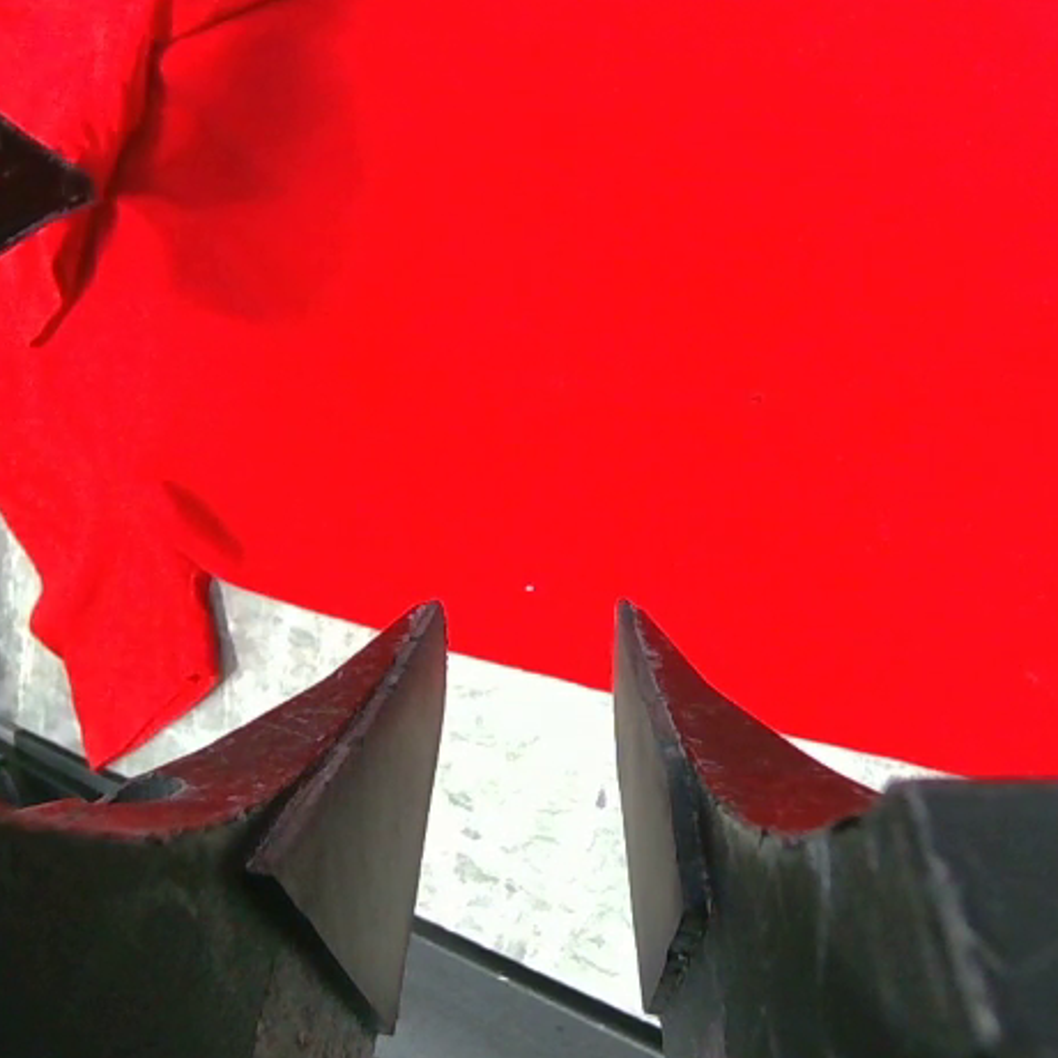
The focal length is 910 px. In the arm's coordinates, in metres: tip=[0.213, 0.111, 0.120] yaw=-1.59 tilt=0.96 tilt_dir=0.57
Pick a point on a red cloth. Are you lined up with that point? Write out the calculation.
Red cloth: at (813, 311)
Where the gripper would land if it went straight down: (810, 540)
Offset right in the picture: about 0.000 m
Offset up in the picture: about 0.059 m
Picture right, in the arm's axes = (cos(yaw), sin(yaw)) = (cos(-1.59), sin(-1.59)) = (-0.019, -1.000)
Picture up, in the arm's axes = (-sin(yaw), cos(yaw)) = (1.000, -0.019)
Move = offset right * picture right + offset up * picture up = 0.000 * (-0.019, -1.000) + 0.059 * (1.000, -0.019) = (0.059, -0.001) m
Target = tip + move = (0.213, 0.111) + (0.059, -0.001) = (0.272, 0.110) m
Distance to move = sqrt(0.059^2 + (-0.001)^2) = 0.059 m
Lined up (within 0.02 m)? 0.059 >= 0.02, so no
